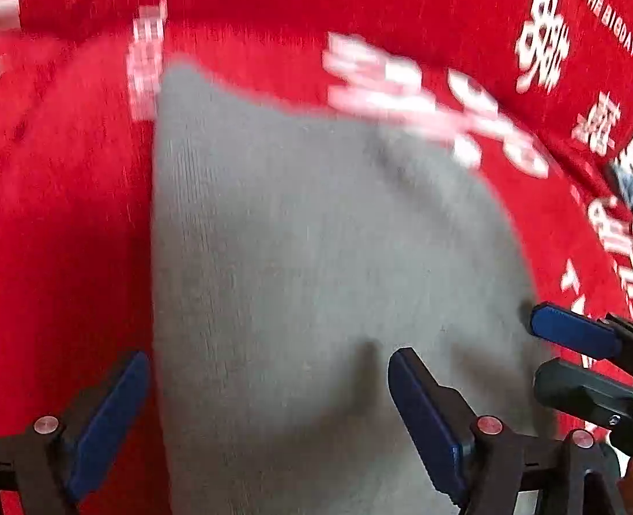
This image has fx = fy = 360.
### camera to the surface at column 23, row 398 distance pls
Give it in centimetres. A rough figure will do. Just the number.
12

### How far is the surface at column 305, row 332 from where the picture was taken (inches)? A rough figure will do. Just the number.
6

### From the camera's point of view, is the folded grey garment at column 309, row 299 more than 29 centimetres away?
No

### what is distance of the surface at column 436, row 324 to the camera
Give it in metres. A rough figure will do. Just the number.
0.16

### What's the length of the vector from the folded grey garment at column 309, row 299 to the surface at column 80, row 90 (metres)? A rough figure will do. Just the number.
0.27

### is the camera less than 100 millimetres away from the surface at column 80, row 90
No

